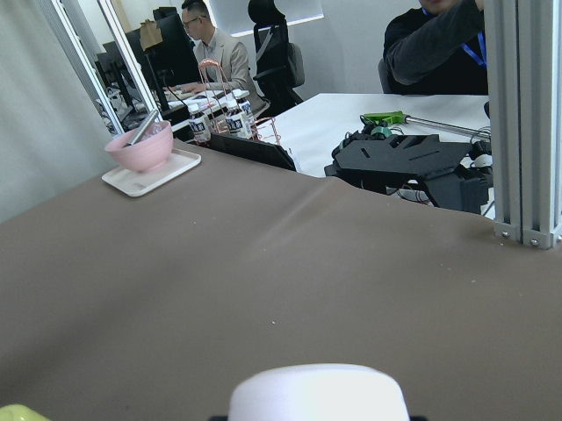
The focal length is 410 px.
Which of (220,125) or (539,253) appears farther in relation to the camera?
(220,125)

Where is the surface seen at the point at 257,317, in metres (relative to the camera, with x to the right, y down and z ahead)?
(-0.031, 0.139, 0.517)

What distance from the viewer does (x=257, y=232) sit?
0.70 m

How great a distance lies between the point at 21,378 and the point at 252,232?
39.1cm

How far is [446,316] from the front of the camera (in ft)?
1.41

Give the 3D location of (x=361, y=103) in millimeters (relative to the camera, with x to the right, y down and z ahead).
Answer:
(284, -381, 1456)

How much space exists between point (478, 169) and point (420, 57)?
1.847 ft

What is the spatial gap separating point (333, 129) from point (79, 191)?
0.80 meters

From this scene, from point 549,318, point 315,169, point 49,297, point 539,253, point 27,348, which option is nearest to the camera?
point 549,318

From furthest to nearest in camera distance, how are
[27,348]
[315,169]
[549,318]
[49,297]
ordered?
1. [315,169]
2. [49,297]
3. [27,348]
4. [549,318]

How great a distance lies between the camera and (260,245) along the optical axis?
66.1 cm

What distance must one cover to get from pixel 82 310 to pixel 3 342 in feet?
0.43

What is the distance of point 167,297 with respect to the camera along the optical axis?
0.61m

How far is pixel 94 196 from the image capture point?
3.712ft

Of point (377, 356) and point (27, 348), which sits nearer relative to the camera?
point (377, 356)

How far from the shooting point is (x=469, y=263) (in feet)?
1.60

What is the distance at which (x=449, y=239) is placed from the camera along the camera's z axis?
0.53 metres

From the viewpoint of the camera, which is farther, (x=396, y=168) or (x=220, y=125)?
(x=220, y=125)

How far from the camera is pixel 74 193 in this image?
1.22 meters

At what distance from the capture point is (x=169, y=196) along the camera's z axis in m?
0.96

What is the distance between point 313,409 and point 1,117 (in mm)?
1952

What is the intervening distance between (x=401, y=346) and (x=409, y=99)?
108.8 cm

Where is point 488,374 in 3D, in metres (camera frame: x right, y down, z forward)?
(0.185, 0.148, 0.363)
